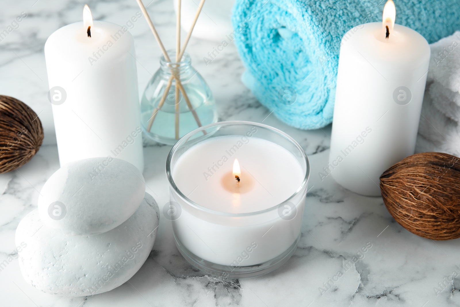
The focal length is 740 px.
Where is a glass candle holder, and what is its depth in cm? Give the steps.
Pixel: (240, 207)
Opposite edges: (233, 277), (239, 121)
Size in pixels = √((239 − 233)² + (277 − 121)²) = 156 px
Real size ≈ 11.0 cm
Depth = focal length × real size / size in pixels = 740 × 11.0 / 156 = 52.2 cm
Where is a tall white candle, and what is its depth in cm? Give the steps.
Pixel: (94, 92)
Opposite edges: (86, 6), (105, 155)
Size in pixels = √((105 − 86)² + (155 − 6)²) = 150 px
Real size ≈ 11.2 cm
Depth = focal length × real size / size in pixels = 740 × 11.2 / 150 = 55.3 cm
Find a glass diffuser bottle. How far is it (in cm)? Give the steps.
Pixel: (174, 103)
Opposite edges: (163, 143), (189, 56)
Size in pixels = √((189 − 163)² + (143 − 56)²) = 91 px
Real size ≈ 7.7 cm
Depth = focal length × real size / size in pixels = 740 × 7.7 / 91 = 62.6 cm
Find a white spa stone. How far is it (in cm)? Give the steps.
Pixel: (86, 253)
Opposite edges: (19, 266), (153, 241)
Size in pixels = √((153 − 19)² + (266 − 241)²) = 136 px
Real size ≈ 9.2 cm
Depth = focal length × real size / size in pixels = 740 × 9.2 / 136 = 50.1 cm
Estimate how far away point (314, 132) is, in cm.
64.7
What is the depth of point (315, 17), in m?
0.574
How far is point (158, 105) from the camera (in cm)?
62.2
